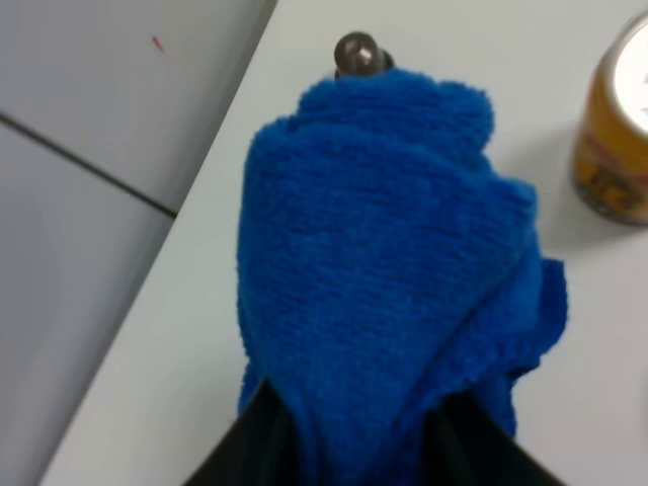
The camera sees pixel <582, 278> at a depth of 0.276 meters.
The depth of pixel <190, 80> is 0.392 meters.
Measured from the camera, pixel <608, 81> is 0.195 meters away.
